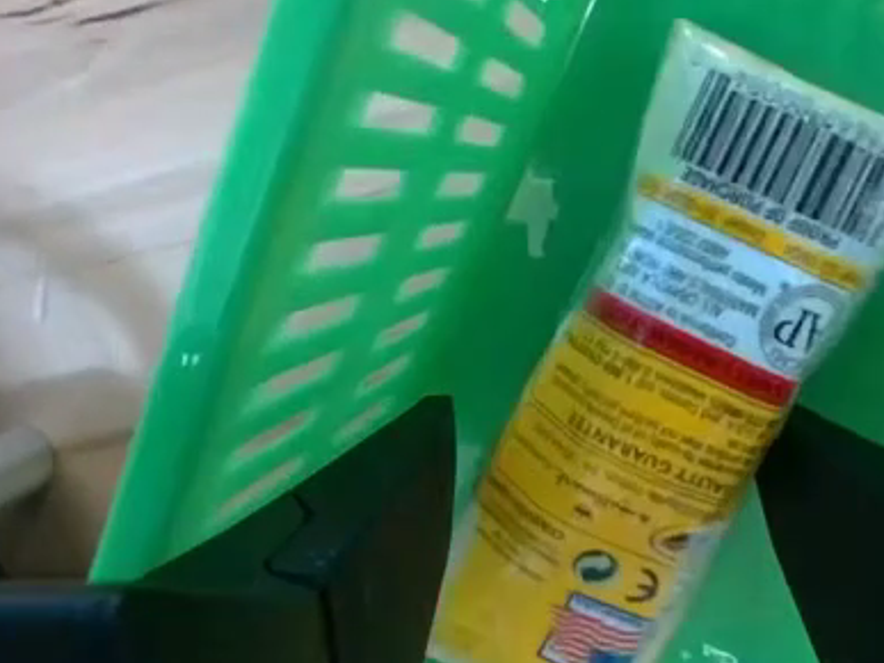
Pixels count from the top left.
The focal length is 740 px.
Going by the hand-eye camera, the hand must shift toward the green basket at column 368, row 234 up.
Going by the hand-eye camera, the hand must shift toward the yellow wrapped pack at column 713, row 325 up.
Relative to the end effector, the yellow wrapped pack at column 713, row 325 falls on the right.
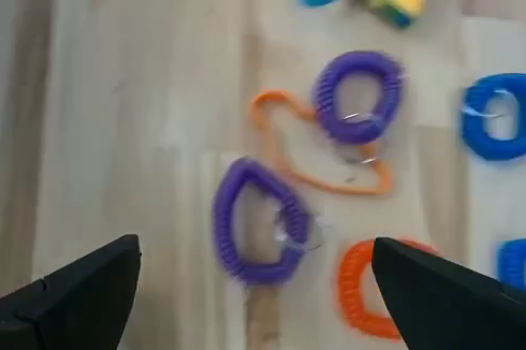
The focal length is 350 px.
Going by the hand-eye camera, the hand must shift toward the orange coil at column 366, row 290 down.
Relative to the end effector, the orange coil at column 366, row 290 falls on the right.
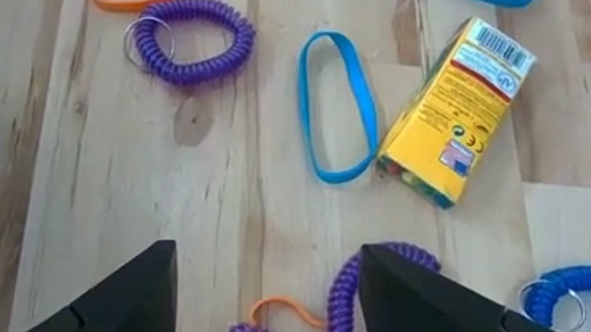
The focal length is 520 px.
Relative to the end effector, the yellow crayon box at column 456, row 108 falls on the right.
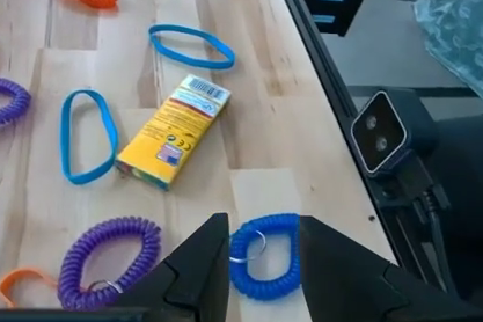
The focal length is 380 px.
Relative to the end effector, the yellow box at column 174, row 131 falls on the left.
